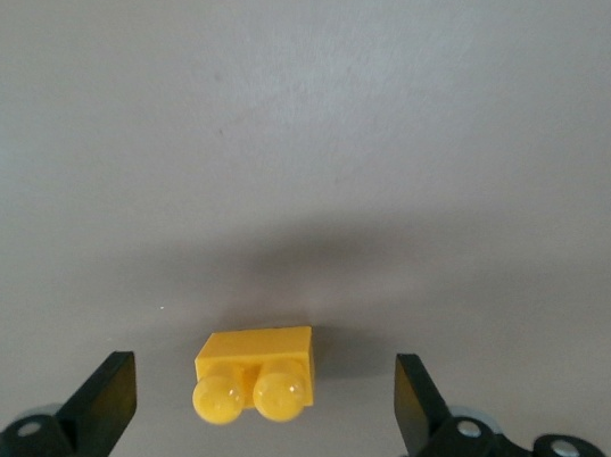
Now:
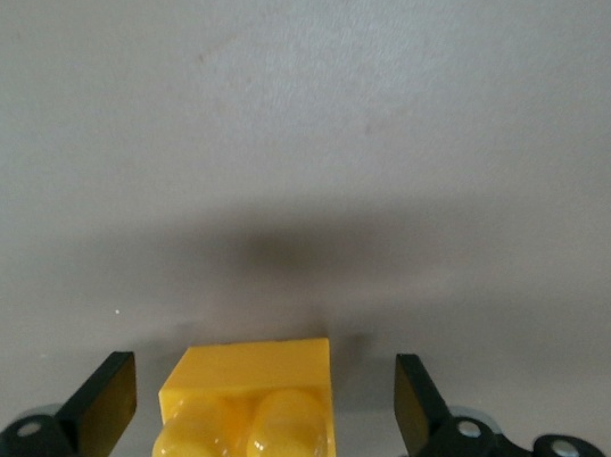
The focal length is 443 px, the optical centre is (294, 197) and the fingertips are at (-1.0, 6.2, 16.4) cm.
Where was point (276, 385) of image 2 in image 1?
[273, 355]
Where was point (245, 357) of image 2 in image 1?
[252, 339]
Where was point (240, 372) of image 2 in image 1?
[248, 347]
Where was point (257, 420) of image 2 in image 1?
[260, 378]
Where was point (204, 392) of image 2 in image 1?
[224, 360]
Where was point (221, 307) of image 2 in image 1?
[235, 304]
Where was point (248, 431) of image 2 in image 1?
[253, 385]
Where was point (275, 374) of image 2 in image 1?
[272, 349]
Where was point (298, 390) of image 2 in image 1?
[288, 358]
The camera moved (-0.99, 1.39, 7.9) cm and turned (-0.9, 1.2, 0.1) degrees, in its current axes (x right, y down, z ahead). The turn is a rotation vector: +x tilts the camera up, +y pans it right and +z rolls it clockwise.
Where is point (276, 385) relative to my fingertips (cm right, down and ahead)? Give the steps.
Same point in image 1: (273, 355)
Lens distortion: small
With the camera's turn undone = (273, 355) rotated by (0.9, -1.2, -0.1) degrees = (264, 347)
Shift in y = 347 - 385 = -38 px
Pixels from centre = 347 - 197 = 150 px
Depth = (focal length * move down - pixels from centre * move ahead) / shift = (443 * 1.39 - 150 * 7.9) / (-38) = (615.77 - 1185) / (-38) = -569.23 / (-38) = 15.0 cm
Right of the camera = (x - centre x) * depth / focal length = (276 - 294) * 15.0 / 443 = -0.6 cm
Down from the camera = (y - centre y) * depth / focal length = (385 - 197) * 15.0 / 443 = 6.4 cm
From the fingertips = (right, down, depth) - fingertips = (-0.6, 6.4, 15.0) - (-1.0, 6.2, 16.4) = (0.4, 0.2, -1.4) cm
Between the fingers? yes
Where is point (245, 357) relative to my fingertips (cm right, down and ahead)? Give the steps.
Same point in image 1: (252, 339)
Lens distortion: small
With the camera's turn undone = (252, 339) rotated by (0.9, -1.2, -0.1) degrees = (243, 332)
Shift in y = 332 - 357 = -25 px
Pixels from centre = 332 - 197 = 135 px
Depth = (focal length * move down - pixels from centre * move ahead) / shift = (443 * 1.39 - 135 * 7.9) / (-25) = (615.77 - 1066.5) / (-25) = -450.73 / (-25) = 18.0 cm
Right of the camera = (x - centre x) * depth / focal length = (245 - 294) * 18.0 / 443 = -2.0 cm
Down from the camera = (y - centre y) * depth / focal length = (357 - 197) * 18.0 / 443 = 6.5 cm
From the fingertips = (right, down, depth) - fingertips = (-2.0, 6.5, 18.0) - (-1.0, 6.2, 16.4) = (-1.0, 0.3, 1.6) cm
Between the fingers? no
